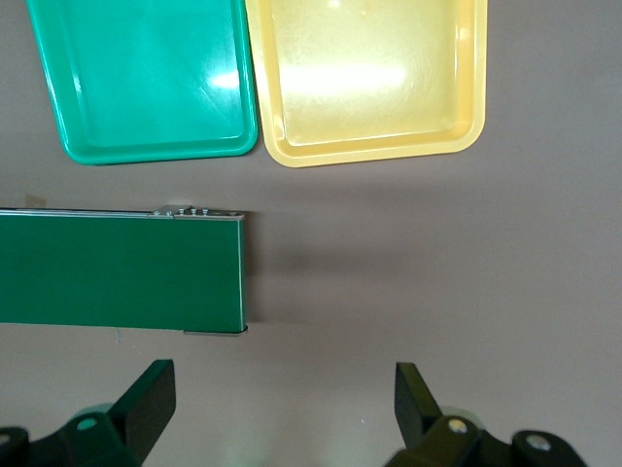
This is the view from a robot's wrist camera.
How far away does point x=249, y=197 sit from the point where this was shot?
Options: 1579mm | 510mm | 1083mm | 743mm
510mm
Which of point x=536, y=61 or point x=385, y=381 is the shorter distance from the camera?
Options: point x=536, y=61 | point x=385, y=381
point x=536, y=61
In terms of depth, which comes first from the camera: point x=281, y=377 or point x=100, y=259?
Options: point x=100, y=259 | point x=281, y=377
point x=100, y=259
